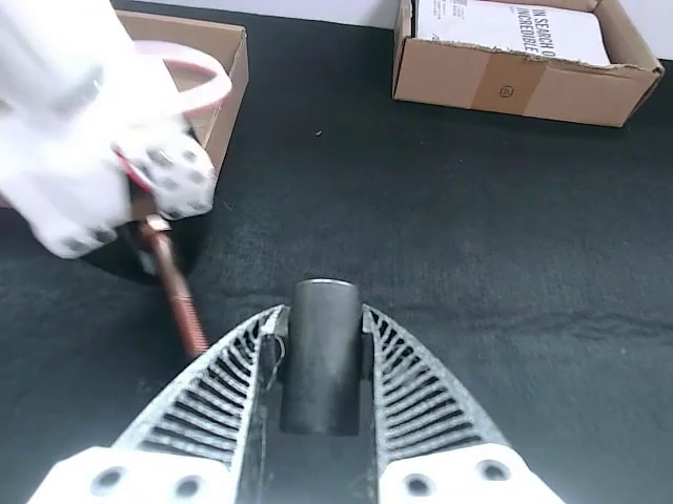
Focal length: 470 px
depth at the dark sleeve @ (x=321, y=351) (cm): 12
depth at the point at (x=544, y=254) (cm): 29
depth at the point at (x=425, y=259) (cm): 28
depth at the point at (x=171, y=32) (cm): 34
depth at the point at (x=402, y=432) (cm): 9
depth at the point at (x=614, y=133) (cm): 38
